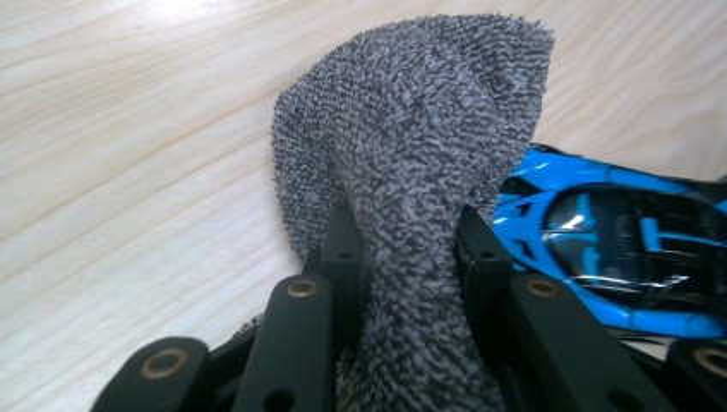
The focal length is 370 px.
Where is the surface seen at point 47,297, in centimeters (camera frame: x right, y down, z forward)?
(-9.5, 2.7, 11.0)

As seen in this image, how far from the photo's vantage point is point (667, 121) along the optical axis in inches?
7.62

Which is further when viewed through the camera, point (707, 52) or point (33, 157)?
point (707, 52)

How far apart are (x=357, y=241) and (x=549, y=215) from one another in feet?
0.270

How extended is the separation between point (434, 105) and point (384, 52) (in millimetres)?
30

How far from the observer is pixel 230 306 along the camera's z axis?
0.121 meters

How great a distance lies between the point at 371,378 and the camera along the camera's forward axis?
7.1 centimetres

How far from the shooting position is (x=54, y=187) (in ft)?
0.393

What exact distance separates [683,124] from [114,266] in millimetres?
267

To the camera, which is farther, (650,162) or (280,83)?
(650,162)

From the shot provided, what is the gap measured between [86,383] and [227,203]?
6.6cm

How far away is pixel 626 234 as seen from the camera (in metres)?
0.126

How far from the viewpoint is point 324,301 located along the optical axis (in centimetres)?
6.7

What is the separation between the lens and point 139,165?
0.128m

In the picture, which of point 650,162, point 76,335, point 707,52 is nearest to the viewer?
point 76,335

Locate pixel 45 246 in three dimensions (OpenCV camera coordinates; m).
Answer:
(-0.099, 0.012, 0.114)

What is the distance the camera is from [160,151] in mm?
131

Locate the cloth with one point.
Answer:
[412, 146]

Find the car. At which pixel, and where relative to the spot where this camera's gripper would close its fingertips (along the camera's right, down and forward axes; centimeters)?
(618, 249), offset (7.6, 0.7, 1.1)
